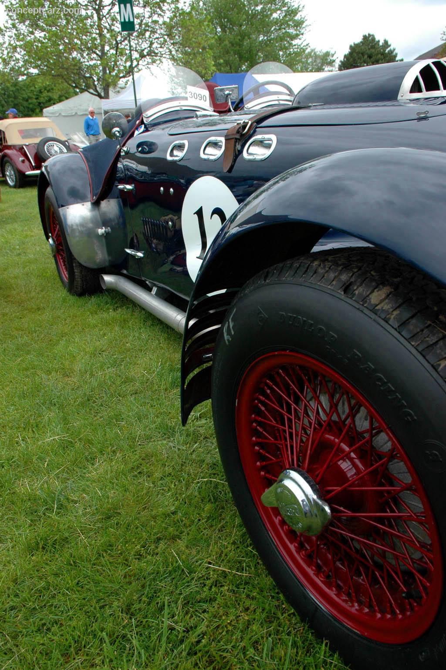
What's nearer the camera in this picture, the spot at (423,423) or the chrome knock-off hub cap at (299,502)?
[A] the spot at (423,423) [B] the chrome knock-off hub cap at (299,502)
-> [A] the spot at (423,423)
Let me know the depth of the red wire wheel at (356,490).
[A] 39.1 cm [B] 17.9 cm [C] 187.7 cm [D] 85.7 cm
-> [D] 85.7 cm
What's the depth of the spot at (315,494) in this frame?
[A] 175.3 cm [B] 86.5 cm [C] 123.2 cm
-> [B] 86.5 cm
